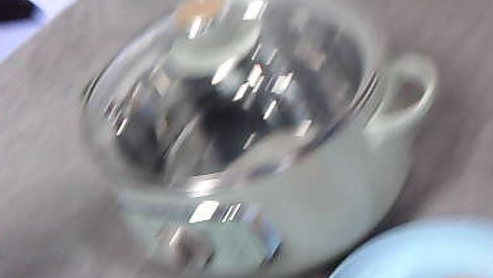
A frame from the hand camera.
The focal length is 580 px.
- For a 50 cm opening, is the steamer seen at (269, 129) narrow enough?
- yes
